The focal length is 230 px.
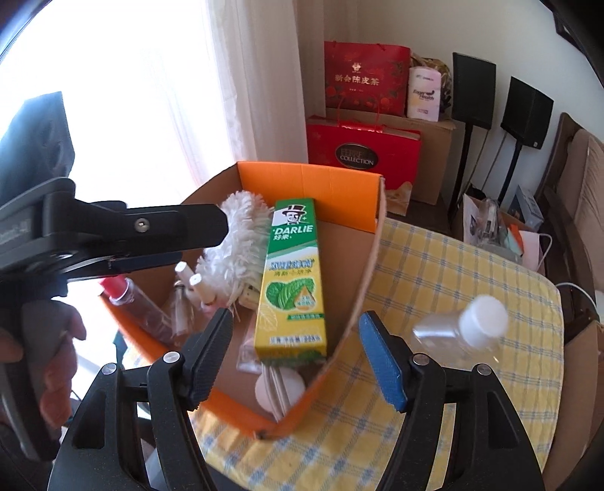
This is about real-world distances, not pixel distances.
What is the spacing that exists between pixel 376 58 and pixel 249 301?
0.62 m

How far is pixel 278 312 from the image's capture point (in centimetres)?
18.4

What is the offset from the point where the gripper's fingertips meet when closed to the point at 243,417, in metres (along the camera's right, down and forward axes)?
(-0.038, 0.084, 0.003)

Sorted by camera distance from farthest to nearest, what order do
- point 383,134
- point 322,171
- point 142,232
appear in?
point 383,134 → point 322,171 → point 142,232

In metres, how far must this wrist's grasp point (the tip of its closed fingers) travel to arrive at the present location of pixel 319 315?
0.05

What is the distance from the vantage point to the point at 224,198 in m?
0.36

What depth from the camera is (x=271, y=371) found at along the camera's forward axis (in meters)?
0.19

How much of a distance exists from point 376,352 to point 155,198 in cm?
44.8

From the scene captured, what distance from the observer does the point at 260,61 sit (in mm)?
299

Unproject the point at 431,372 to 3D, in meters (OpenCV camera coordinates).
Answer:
(0.047, 0.042, 0.062)

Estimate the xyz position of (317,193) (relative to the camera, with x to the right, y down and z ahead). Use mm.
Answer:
(32, -81, 325)

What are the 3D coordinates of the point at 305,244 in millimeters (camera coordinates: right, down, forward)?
(11, -7, 250)

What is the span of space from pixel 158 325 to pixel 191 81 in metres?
0.35

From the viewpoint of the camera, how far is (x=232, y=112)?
0.30 m

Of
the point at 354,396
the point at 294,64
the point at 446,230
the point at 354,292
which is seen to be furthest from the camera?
the point at 446,230

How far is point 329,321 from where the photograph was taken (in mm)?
241

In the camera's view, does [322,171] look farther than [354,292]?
Yes

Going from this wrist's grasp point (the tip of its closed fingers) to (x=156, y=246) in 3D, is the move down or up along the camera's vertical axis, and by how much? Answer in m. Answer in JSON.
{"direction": "up", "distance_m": 0.038}

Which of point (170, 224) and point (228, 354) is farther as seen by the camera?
point (228, 354)

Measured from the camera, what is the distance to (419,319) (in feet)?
0.76

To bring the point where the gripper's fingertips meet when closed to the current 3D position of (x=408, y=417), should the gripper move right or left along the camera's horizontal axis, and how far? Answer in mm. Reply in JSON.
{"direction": "right", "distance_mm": 32}

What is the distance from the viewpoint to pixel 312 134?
1.856 feet

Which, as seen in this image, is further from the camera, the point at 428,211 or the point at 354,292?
the point at 428,211

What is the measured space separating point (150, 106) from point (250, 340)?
0.38 m

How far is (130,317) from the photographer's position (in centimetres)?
19.5

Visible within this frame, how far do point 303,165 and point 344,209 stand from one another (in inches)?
3.34

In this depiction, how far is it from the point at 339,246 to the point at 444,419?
0.841ft
